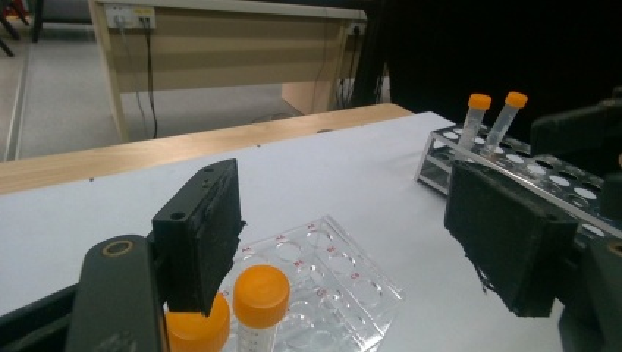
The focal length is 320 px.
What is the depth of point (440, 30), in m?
1.234
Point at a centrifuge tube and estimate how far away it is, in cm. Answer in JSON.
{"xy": [517, 99], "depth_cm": 36.8}
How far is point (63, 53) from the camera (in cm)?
272.7
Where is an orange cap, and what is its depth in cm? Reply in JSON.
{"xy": [261, 283], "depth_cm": 11.7}
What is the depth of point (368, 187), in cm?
39.6
